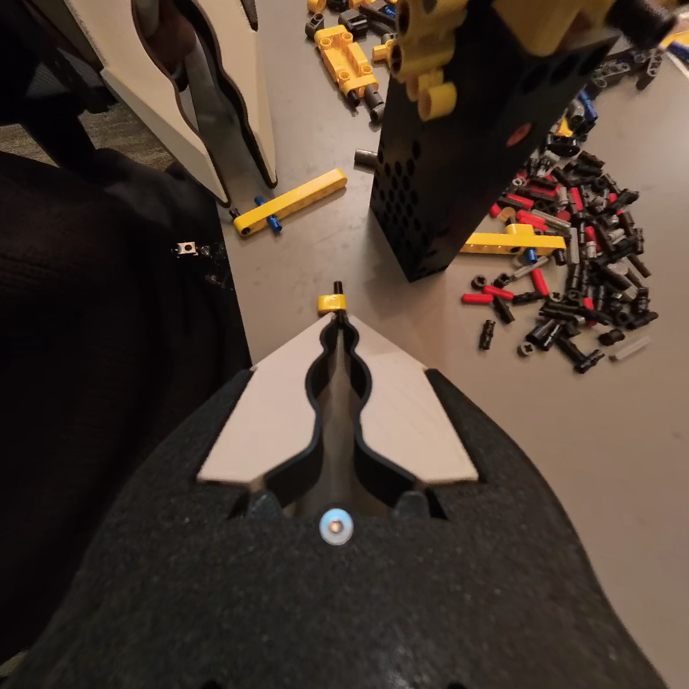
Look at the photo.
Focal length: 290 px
lens-to-point at x=528, y=172 distance (cm) = 17.9
lens-to-point at x=275, y=662 distance (cm) = 3.8
lens-to-point at x=548, y=662 distance (cm) = 3.8
lens-to-point at x=112, y=98 distance (cm) = 21.5
lens-to-point at x=329, y=341 distance (cm) = 12.4
lens-to-point at x=250, y=234 distance (cm) = 16.7
the point at x=401, y=201 z distance from camera (cm) = 13.6
